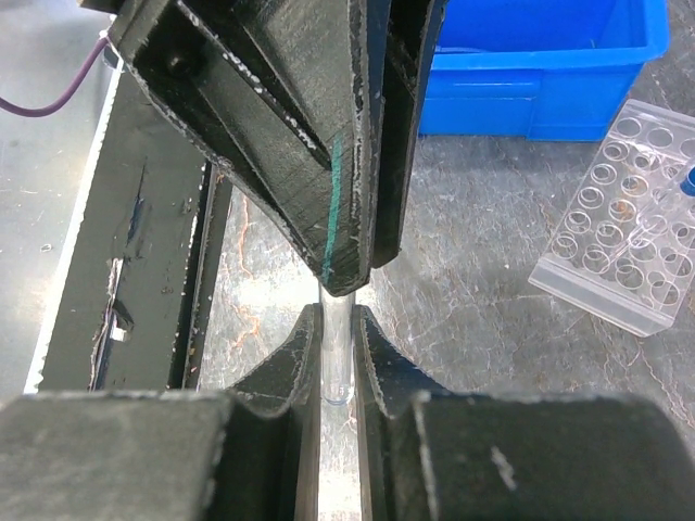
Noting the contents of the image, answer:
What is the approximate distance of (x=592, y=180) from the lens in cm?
27.1

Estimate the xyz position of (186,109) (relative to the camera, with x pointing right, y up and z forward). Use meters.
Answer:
(-0.041, 0.039, 0.108)

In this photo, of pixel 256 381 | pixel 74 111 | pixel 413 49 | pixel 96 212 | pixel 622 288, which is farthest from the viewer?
pixel 74 111

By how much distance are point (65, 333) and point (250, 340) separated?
16.1 centimetres

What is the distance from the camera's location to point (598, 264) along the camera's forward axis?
250mm

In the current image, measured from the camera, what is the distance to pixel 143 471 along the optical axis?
30mm

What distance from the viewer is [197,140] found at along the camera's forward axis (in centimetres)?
10.8

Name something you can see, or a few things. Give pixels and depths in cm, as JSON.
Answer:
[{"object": "tube rack", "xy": [596, 284], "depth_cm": 24.5}]

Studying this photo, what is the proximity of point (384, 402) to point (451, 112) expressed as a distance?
0.900ft

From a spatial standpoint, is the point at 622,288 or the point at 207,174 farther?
the point at 207,174

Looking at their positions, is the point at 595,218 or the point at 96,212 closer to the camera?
the point at 595,218

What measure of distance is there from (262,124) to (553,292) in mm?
236

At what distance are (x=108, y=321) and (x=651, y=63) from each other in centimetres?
46.9

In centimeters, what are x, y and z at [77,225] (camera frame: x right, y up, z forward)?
(-24.2, 3.3, 38.1)

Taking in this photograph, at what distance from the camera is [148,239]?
0.36m

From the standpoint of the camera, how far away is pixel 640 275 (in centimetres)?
24.3

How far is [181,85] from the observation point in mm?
109

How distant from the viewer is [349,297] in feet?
0.49
